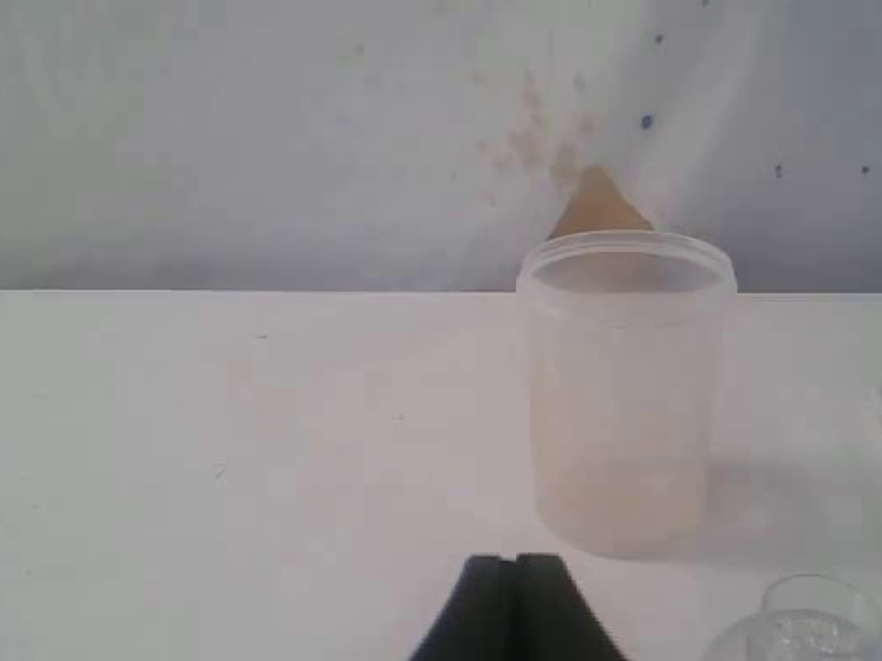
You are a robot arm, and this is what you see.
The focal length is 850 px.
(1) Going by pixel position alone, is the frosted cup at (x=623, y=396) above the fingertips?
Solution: yes
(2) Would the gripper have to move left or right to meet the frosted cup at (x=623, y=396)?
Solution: right
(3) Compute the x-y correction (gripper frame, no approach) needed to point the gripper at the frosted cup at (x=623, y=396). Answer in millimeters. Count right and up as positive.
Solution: (52, -65)
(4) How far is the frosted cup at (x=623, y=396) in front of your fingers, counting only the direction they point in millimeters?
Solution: 239
